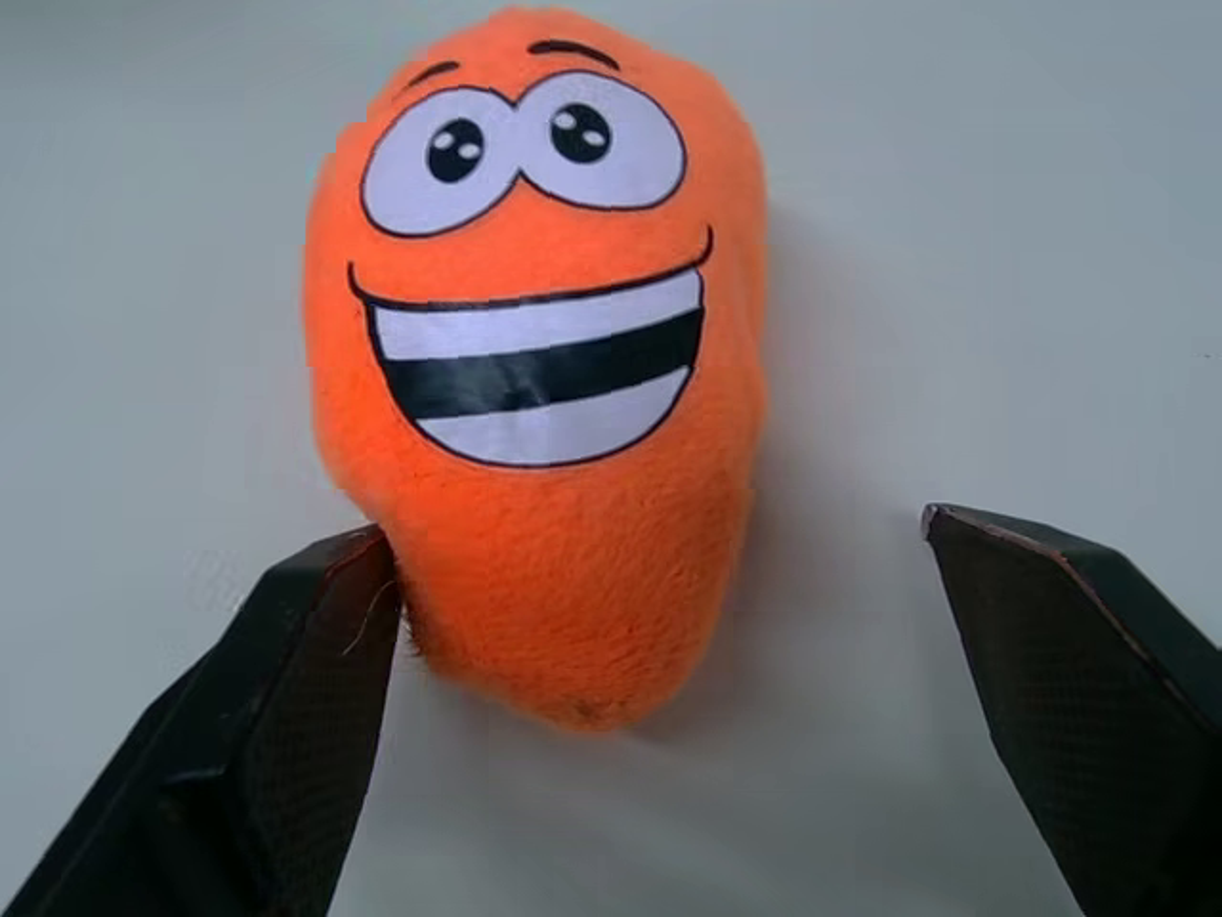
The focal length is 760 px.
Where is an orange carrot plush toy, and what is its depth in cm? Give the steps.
Location: (537, 268)
Opposite edges: (312, 370), (760, 370)
Size in pixels = 760 - 312 = 448 px
True size ≈ 5.8 cm
Depth = focal length · true size / size in pixels = 760 · 5.8 / 448 = 9.8 cm
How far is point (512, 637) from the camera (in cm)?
8.9
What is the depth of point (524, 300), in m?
0.090
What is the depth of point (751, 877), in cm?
9.9
